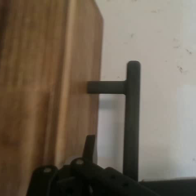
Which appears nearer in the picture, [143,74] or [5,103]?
[5,103]

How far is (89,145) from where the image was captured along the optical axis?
15.7 cm

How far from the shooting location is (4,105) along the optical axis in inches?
7.90

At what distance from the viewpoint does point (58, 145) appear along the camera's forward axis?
0.194 metres

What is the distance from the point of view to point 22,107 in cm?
19.7

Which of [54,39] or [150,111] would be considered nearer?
[54,39]

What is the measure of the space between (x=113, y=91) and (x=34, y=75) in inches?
3.49

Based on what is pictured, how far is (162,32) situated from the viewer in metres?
0.322

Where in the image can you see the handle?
(132, 118)

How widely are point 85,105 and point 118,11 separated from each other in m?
0.156

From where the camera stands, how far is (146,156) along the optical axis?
0.297m

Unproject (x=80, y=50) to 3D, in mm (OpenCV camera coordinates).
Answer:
(-17, -47, 245)

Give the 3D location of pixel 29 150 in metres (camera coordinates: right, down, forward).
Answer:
(-0.052, 0.039, 0.188)

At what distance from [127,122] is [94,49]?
0.344 ft

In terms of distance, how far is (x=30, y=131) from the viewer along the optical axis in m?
0.191

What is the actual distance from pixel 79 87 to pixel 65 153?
0.218 ft

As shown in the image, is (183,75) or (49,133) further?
(183,75)

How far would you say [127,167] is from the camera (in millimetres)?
238
